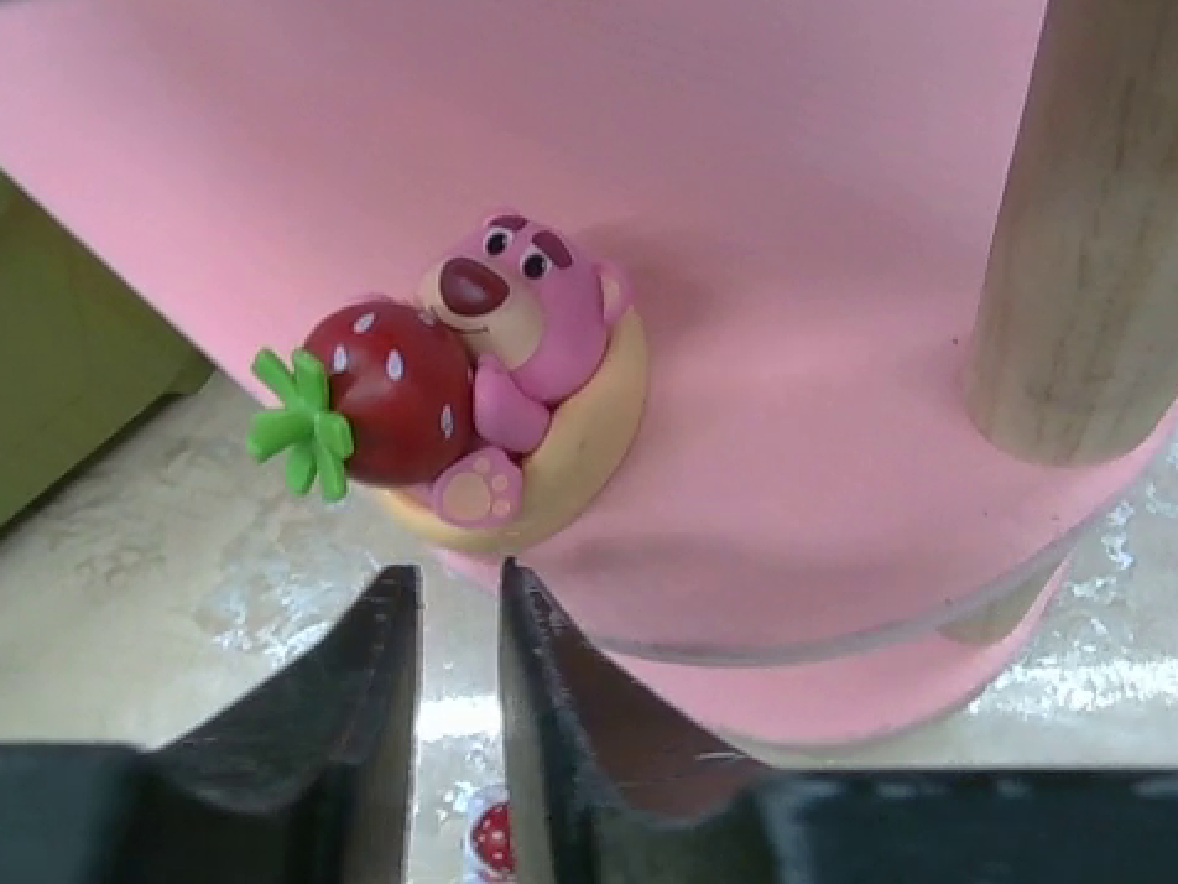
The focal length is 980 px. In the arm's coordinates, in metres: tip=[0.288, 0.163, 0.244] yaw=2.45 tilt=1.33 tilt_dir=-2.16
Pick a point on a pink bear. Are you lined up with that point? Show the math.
Pink bear: at (533, 305)
Where the gripper would land if lowered straight down: (527, 640)
Error right in the picture ≈ 0.015 m
Error up in the picture ≈ 0.045 m
Picture right, in the arm's axes = (cos(yaw), sin(yaw)) = (cos(2.45), sin(2.45)) = (-0.770, 0.638)
Picture up, in the arm's axes = (-sin(yaw), cos(yaw)) = (-0.638, -0.770)
Move = error right × picture right + error up × picture up = 0.015 × (-0.770, 0.638) + 0.045 × (-0.638, -0.770) = (-0.040, -0.025) m
Goal = tip + move = (0.288, 0.163) + (-0.040, -0.025) = (0.248, 0.138) m
Length of the move = √((-0.040)² + (-0.025)²) = 0.047 m
Lined up (within 0.02 m)? 0.047 ≥ 0.02, so no
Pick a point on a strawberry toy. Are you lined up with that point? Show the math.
Strawberry toy: at (374, 392)
Where the gripper would land if lowered straight down: (527, 640)
Error right in the picture ≈ -0.005 m
Error up in the picture ≈ 0.025 m
Picture right, in the arm's axes = (cos(yaw), sin(yaw)) = (cos(2.45), sin(2.45)) = (-0.770, 0.638)
Picture up, in the arm's axes = (-sin(yaw), cos(yaw)) = (-0.638, -0.770)
Move = error right × picture right + error up × picture up = -0.005 × (-0.770, 0.638) + 0.025 × (-0.638, -0.770) = (-0.012, -0.022) m
Goal = tip + move = (0.288, 0.163) + (-0.012, -0.022) = (0.276, 0.141) m
Length of the move = √((-0.012)² + (-0.022)²) = 0.025 m
Lined up (within 0.02 m)? 0.025 ≥ 0.02, so no
